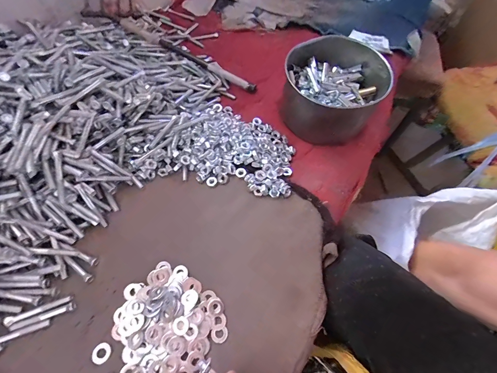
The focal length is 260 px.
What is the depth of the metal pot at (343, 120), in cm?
37.8
